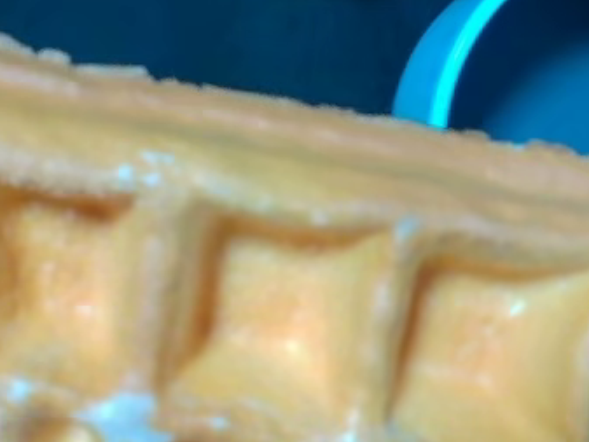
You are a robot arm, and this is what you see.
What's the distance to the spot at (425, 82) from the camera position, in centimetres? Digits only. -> 28.0
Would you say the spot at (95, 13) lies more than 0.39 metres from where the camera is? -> No
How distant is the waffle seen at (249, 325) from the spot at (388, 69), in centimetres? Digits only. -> 22.8
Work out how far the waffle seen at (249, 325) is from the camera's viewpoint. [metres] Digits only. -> 0.101
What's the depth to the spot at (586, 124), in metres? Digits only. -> 0.326
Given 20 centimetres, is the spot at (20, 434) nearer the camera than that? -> Yes
